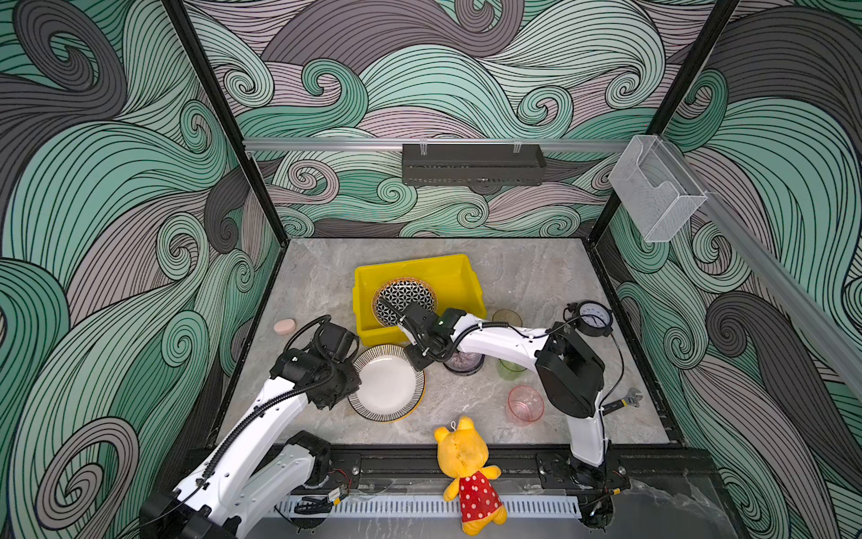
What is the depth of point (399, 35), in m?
0.782
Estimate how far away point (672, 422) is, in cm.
86.2
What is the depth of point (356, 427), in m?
0.817
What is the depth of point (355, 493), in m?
0.722
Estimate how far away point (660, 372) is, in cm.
93.3
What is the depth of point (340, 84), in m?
0.858
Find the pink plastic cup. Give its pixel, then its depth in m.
(524, 407), 0.837 m
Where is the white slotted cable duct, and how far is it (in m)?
(541, 506), 0.712 m
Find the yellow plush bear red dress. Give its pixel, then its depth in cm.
(463, 453), 70.3 cm
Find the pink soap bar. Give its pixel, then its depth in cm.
(280, 328), 97.9 cm
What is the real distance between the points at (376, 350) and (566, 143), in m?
0.821
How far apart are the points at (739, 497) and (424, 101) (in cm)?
118.1
